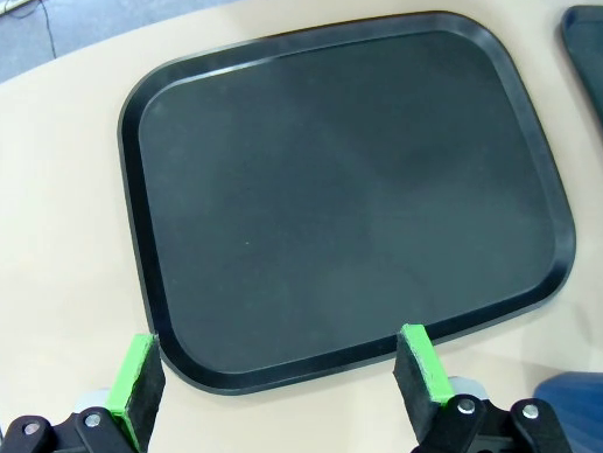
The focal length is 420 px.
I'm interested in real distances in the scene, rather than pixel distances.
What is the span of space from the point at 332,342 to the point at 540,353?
6.94 inches

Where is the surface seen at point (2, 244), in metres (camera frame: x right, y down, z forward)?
(-0.265, 0.017, 0.310)

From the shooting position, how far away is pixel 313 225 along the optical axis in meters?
0.31

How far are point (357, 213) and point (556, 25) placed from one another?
0.32 meters

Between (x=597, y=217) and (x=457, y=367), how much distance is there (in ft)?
0.63

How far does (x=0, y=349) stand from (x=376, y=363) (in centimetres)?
31.8

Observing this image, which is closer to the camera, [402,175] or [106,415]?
[106,415]

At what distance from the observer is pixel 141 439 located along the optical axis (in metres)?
0.10

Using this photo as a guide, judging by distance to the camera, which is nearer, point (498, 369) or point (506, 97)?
point (498, 369)

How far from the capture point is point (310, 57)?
33.8cm

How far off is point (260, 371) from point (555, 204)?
10.87 inches

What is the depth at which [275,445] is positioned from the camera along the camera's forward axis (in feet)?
0.94

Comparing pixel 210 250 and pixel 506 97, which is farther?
pixel 506 97

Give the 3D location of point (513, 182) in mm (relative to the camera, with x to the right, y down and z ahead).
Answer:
(178, -36, 322)

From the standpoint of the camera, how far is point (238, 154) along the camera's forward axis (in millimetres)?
322

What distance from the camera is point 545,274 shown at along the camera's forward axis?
308mm

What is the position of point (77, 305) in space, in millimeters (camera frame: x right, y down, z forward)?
(-179, 64, 301)

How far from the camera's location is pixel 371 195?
1.042 feet

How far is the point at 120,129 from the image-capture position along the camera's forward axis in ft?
1.02

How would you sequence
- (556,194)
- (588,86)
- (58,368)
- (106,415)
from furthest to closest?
(588,86), (556,194), (58,368), (106,415)

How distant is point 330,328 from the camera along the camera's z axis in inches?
11.76

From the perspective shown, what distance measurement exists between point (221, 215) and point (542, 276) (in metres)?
0.27

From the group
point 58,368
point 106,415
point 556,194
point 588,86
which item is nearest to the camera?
point 106,415
